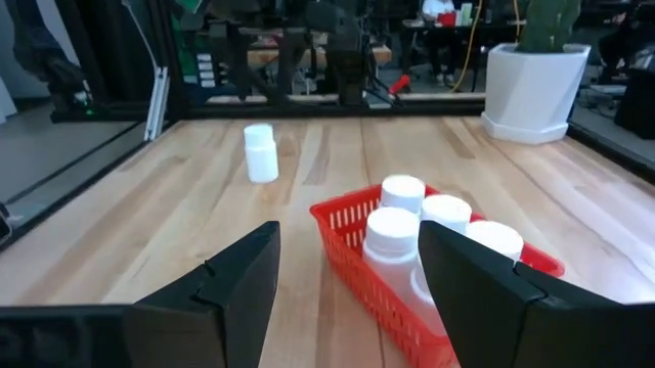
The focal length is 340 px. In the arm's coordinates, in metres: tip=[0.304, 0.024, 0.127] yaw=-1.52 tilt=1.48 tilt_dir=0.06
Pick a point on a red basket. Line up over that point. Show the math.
Red basket: at (340, 214)
Spot straight below the gripper: below the image
Error right in the image ≈ -0.004 m
Error up in the image ≈ 0.161 m
Image right, in the arm's axes = (cos(yaw), sin(yaw)) = (cos(-1.52), sin(-1.52)) = (0.051, -0.999)
Image up, in the arm's axes = (-sin(yaw), cos(yaw)) = (0.999, 0.051)
Move = error right × image right + error up × image up = -0.004 × (0.051, -0.999) + 0.161 × (0.999, 0.051) = (0.161, 0.012) m
Goal = tip + move = (0.304, 0.024) + (0.161, 0.012) = (0.465, 0.036) m
Distance to move = √(0.161² + 0.012²) = 0.161 m
Lined up to begin with (within 0.02 m)? 0.161 ≥ 0.02, so no
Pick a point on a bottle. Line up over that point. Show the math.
Bottle: at (258, 132)
Spot straight below the gripper: below the image
Error right in the image ≈ -0.098 m
Error up in the image ≈ 0.308 m
Image right, in the arm's axes = (cos(yaw), sin(yaw)) = (cos(-1.52), sin(-1.52)) = (0.051, -0.999)
Image up, in the arm's axes = (-sin(yaw), cos(yaw)) = (0.999, 0.051)
Move = error right × image right + error up × image up = -0.098 × (0.051, -0.999) + 0.308 × (0.999, 0.051) = (0.303, 0.114) m
Goal = tip + move = (0.304, 0.024) + (0.303, 0.114) = (0.607, 0.138) m
Distance to move = √(0.303² + 0.114²) = 0.324 m
Lined up to begin with (within 0.02 m)? 0.324 ≥ 0.02, so no
